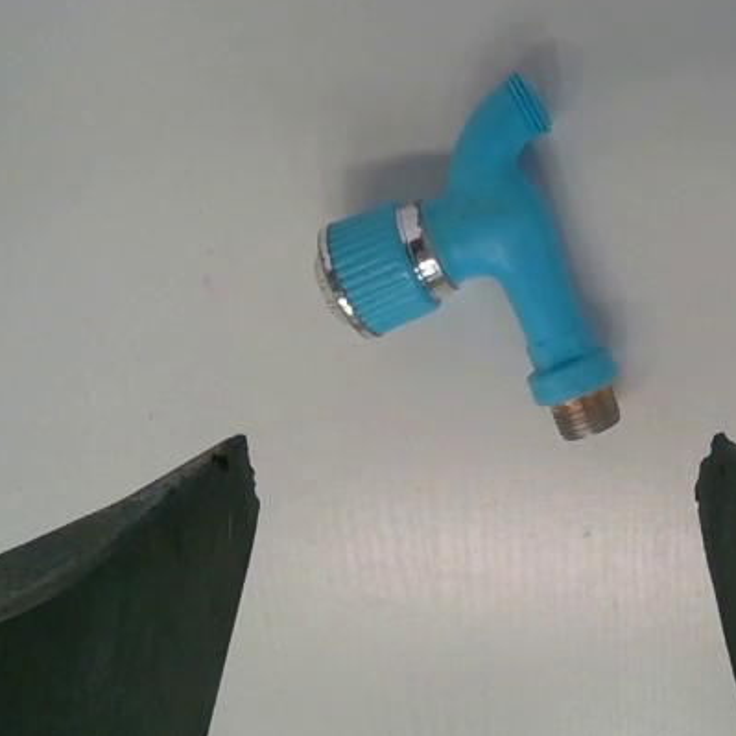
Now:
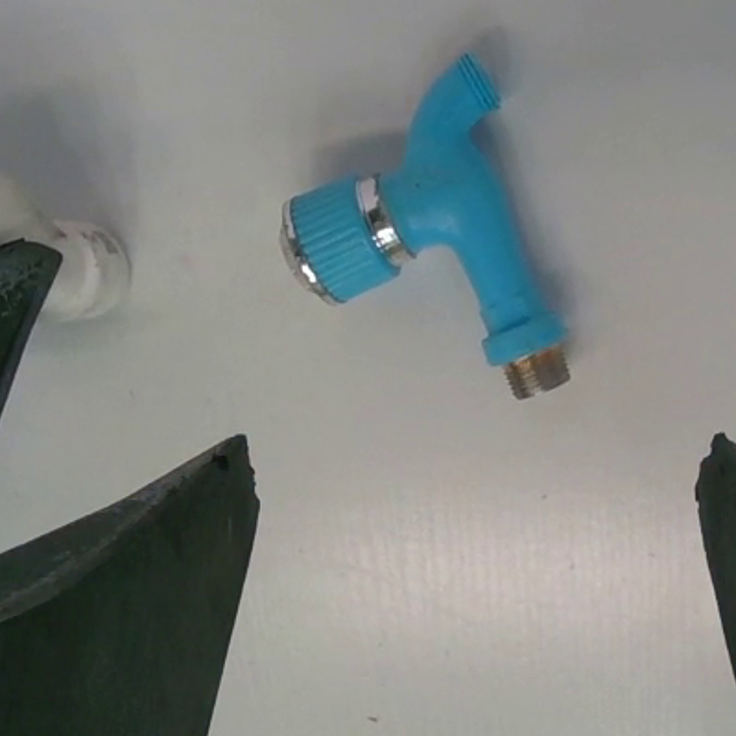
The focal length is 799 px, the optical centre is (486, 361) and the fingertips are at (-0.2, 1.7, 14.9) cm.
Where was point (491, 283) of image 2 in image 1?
[540, 319]
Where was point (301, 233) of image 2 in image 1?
[339, 266]
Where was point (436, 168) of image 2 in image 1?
[482, 197]
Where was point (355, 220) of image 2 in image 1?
[397, 253]
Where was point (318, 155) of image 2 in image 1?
[350, 176]
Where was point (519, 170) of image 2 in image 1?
[566, 195]
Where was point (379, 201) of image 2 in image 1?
[421, 232]
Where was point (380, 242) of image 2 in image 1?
[422, 274]
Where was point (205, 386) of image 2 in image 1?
[228, 414]
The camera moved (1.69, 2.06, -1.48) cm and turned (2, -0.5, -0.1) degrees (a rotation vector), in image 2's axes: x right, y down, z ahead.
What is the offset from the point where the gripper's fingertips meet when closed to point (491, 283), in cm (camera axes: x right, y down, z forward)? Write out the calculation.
Same point in image 1: (540, 319)
Lens distortion: small
With the camera's turn undone = (540, 319) rotated by (-2, 0.5, 0.1) degrees = (547, 347)
Disparity in y = 347 - 283 = 64 px
Pixels from centre = 347 - 361 = -14 px
Depth = (focal length * move down - pixels from centre * move ahead) / disparity = (799 * 2.06 - (-14) * (-1.48)) / 64 = (1645.94 - 20.72) / 64 = 1625.22 / 64 = 25.4 cm
Right of the camera = (x - centre x) * depth / focal length = (491 - 486) * 25.4 / 799 = 0.2 cm
Down from the camera = (y - centre y) * depth / focal length = (283 - 361) * 25.4 / 799 = -2.5 cm
From the fingertips = (right, down, depth) - fingertips = (0.2, -2.5, 25.4) - (-0.2, 1.7, 14.9) = (0.4, -4.2, 10.5) cm
Between the fingers? no
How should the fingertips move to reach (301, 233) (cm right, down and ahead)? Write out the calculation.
Same point in image 1: (339, 266)
Lens distortion: small
With the camera's turn undone = (339, 266) rotated by (-2, 0.5, 0.1) degrees = (347, 294)
Disparity in y = 294 - 233 = 61 px
Pixels from centre = 294 - 361 = -67 px
Depth = (focal length * move down - pixels from centre * move ahead) / disparity = (799 * 2.06 - (-67) * (-1.48)) / 61 = (1645.94 - 99.16) / 61 = 1546.78 / 61 = 25.4 cm
Right of the camera = (x - centre x) * depth / focal length = (301 - 486) * 25.4 / 799 = -5.9 cm
Down from the camera = (y - centre y) * depth / focal length = (233 - 361) * 25.4 / 799 = -4.1 cm
From the fingertips = (right, down, depth) - fingertips = (-5.9, -4.1, 25.4) - (-0.2, 1.7, 14.9) = (-5.7, -5.8, 10.5) cm
Between the fingers? no
